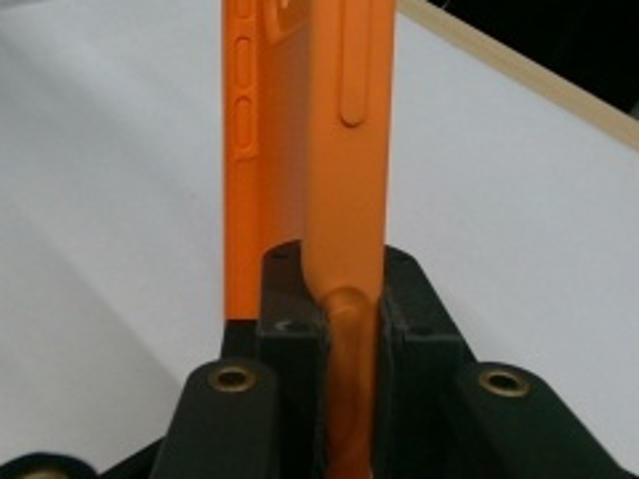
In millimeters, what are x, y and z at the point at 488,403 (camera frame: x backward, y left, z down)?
(-65, -19, 18)

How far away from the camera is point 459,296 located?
23.1 cm

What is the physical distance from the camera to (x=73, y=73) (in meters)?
0.262

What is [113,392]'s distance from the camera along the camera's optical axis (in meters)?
0.165

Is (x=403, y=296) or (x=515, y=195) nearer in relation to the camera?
(x=403, y=296)

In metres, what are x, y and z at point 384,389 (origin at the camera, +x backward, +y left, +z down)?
(-0.075, -0.008, 0.019)

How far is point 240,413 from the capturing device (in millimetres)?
61

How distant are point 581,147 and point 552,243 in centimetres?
9.9

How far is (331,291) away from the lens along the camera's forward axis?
0.259ft

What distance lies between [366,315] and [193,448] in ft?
0.104

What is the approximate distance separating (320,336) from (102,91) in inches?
8.90

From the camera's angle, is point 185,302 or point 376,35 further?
point 185,302

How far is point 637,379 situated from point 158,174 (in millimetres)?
202

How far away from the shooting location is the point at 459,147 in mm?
305

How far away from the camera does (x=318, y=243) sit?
7.7cm

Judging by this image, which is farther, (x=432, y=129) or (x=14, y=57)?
(x=432, y=129)

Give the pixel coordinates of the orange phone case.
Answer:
[312, 126]

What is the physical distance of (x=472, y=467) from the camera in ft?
0.203
